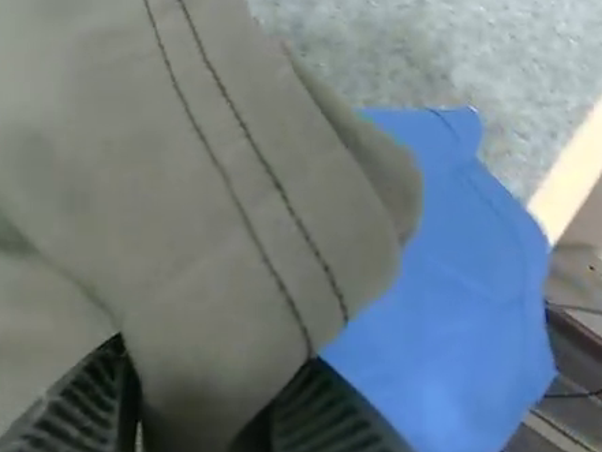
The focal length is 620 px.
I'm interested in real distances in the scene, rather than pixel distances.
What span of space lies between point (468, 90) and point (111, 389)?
0.242 metres

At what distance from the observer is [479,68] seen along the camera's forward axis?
302mm

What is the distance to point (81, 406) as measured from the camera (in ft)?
0.325

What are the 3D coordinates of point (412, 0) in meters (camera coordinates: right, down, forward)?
(0.051, -0.103, 0.295)

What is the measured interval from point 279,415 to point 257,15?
0.220m

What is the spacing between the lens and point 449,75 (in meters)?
0.298

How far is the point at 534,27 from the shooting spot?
0.307 m

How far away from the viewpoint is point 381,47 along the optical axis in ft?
0.959

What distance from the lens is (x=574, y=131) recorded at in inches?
12.22

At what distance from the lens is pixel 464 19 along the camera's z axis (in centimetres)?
30.0

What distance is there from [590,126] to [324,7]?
0.139 m

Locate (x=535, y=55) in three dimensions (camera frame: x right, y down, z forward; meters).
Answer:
(0.109, -0.080, 0.307)

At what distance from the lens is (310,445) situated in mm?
96
